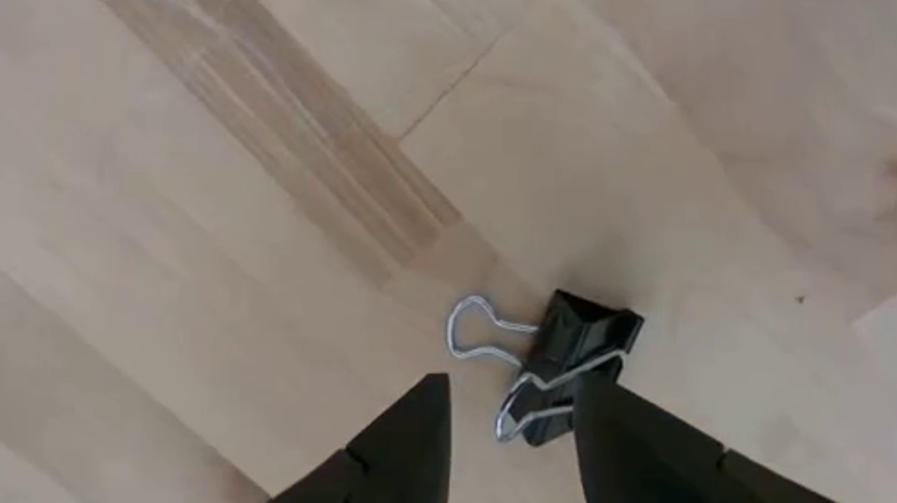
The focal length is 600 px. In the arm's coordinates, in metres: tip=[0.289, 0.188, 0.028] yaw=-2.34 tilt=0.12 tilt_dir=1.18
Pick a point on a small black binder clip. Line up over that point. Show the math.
Small black binder clip: at (576, 352)
Spot straight below the gripper: (513, 317)
Gap right in the image ≈ 0.015 m
Gap up in the image ≈ -0.004 m
Image right, in the arm's axes = (cos(yaw), sin(yaw)) = (cos(-2.34), sin(-2.34)) = (-0.696, -0.718)
Image up, in the arm's axes = (-sin(yaw), cos(yaw)) = (0.718, -0.696)
Move = gap right × image right + gap up × image up = 0.015 × (-0.696, -0.718) + (-0.004) × (0.718, -0.696) = (-0.013, -0.008) m
Goal = tip + move = (0.289, 0.188) + (-0.013, -0.008) = (0.276, 0.180) m
Distance to move = √((-0.013)² + (-0.008)²) = 0.015 m
Lined up to begin with (within 0.02 m)? 0.015 < 0.02, so yes
